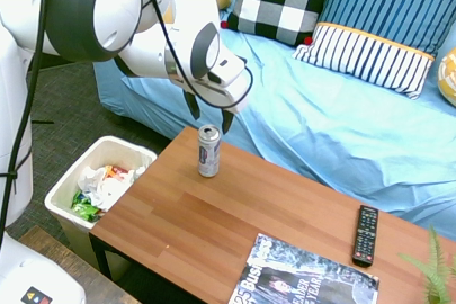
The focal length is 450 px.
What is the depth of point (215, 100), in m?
0.93
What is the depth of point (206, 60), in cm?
75.6
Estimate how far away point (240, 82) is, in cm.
87.3
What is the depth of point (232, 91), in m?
0.86
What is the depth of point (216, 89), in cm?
90.9
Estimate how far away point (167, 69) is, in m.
0.77
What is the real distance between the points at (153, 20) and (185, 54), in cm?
18.2
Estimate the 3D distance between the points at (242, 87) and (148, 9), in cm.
38.2
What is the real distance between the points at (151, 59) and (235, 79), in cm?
19.2
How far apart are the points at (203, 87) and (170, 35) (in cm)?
20.4
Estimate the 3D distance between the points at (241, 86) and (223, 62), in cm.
5.9
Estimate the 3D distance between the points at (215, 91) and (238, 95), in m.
0.06
